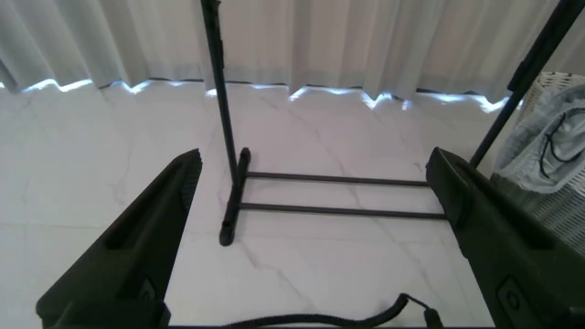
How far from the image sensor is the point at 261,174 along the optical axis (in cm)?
105.3

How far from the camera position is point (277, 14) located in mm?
1288

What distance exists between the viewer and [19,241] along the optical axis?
0.832 m

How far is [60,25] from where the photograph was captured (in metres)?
1.280

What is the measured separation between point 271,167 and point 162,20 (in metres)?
0.858

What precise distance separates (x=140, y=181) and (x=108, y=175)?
125 mm

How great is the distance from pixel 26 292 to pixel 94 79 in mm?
1036

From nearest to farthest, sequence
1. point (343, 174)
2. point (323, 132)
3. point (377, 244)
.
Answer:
point (377, 244)
point (343, 174)
point (323, 132)

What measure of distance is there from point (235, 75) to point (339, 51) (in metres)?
0.530

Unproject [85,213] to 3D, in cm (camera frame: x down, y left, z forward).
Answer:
(15.0, 64.8, 91.2)

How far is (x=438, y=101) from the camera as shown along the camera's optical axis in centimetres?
150.5

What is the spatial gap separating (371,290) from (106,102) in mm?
1372

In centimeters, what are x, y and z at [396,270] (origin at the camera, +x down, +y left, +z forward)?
(29.2, -28.8, 82.2)

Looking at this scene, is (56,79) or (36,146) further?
(56,79)

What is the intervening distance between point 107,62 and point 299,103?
94.5cm

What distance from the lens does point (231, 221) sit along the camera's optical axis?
873 millimetres

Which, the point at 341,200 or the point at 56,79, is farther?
the point at 56,79

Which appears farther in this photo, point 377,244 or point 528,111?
point 377,244

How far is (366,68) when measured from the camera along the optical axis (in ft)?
4.709

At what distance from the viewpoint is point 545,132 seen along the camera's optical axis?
58.7cm

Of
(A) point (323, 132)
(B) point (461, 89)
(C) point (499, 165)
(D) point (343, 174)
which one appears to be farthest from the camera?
(B) point (461, 89)

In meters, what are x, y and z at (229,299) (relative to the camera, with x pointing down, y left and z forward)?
(0.337, 0.158, 0.739)

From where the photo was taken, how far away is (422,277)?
2.658 feet
